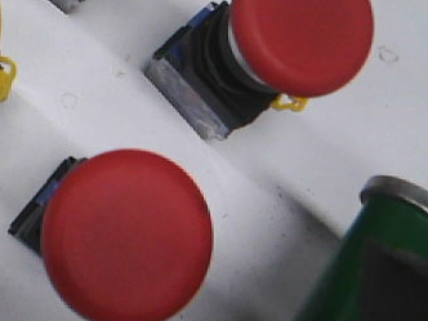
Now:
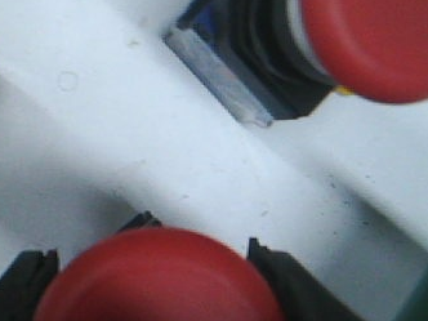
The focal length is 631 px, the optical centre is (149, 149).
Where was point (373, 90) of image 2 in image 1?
[288, 85]
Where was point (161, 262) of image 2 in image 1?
[138, 186]
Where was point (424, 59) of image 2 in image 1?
[321, 65]
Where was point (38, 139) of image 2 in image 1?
[43, 145]
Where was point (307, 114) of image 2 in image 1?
[251, 121]
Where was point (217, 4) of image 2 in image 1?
[182, 41]
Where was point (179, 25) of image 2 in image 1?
[155, 56]
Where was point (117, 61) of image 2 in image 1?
[108, 87]
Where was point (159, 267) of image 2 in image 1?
[136, 190]
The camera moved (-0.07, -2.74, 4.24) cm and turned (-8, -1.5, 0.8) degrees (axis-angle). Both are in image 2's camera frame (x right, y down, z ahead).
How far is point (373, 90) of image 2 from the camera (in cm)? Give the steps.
Match in image 1: (288, 85)
Lens distortion: small
Corrected for the turn = (288, 85) rotated by (8, 1.5, -0.8) degrees = (308, -9)
Parallax in y = -9 - 90 = -99 px
Pixels from centre = -9 - 149 = -158 px
Depth = (focal length · move down - pixels from centre · move ahead) / parallax = (631 · (-2.74) - (-158) · 4.24) / (-99) = (-1728.94 - (-669.92)) / (-99) = -1059.02 / (-99) = 10.7 cm
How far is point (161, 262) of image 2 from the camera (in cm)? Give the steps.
Match in image 1: (138, 186)
Lens distortion: small
Corrected for the turn = (138, 186) rotated by (8, 1.5, -0.8) degrees = (154, 98)
Parallax in y = 98 - 262 = -164 px
Pixels from centre = 98 - 149 = -51 px
Depth = (focal length · move down - pixels from centre · move ahead) / parallax = (631 · (-2.74) - (-51) · 4.24) / (-164) = (-1728.94 - (-216.24)) / (-164) = -1512.7 / (-164) = 9.2 cm
